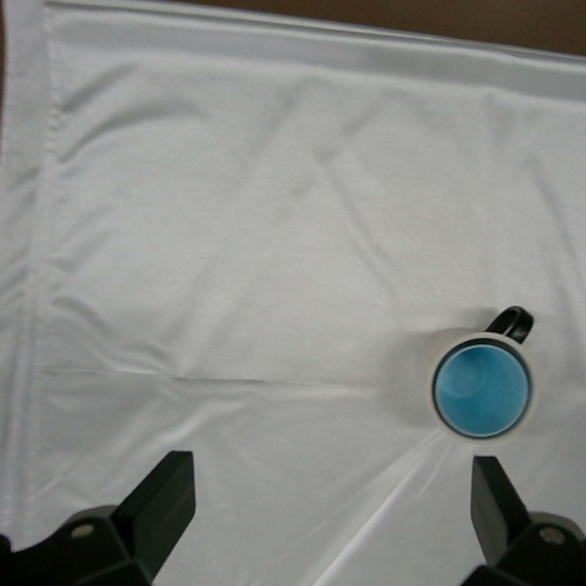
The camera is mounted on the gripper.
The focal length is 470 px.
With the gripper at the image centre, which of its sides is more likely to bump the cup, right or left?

right

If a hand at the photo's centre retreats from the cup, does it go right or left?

left

